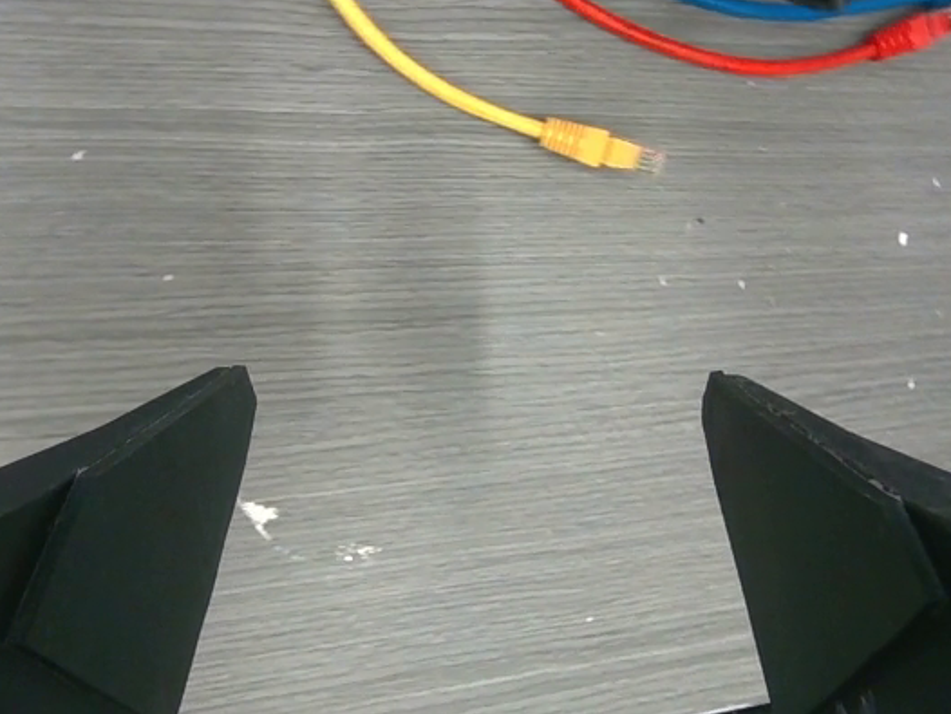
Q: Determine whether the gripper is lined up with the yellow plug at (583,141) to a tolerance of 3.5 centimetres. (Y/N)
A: N
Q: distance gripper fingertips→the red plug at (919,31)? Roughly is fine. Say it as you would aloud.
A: twenty-seven centimetres
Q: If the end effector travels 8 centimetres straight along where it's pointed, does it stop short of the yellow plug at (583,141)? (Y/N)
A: Y
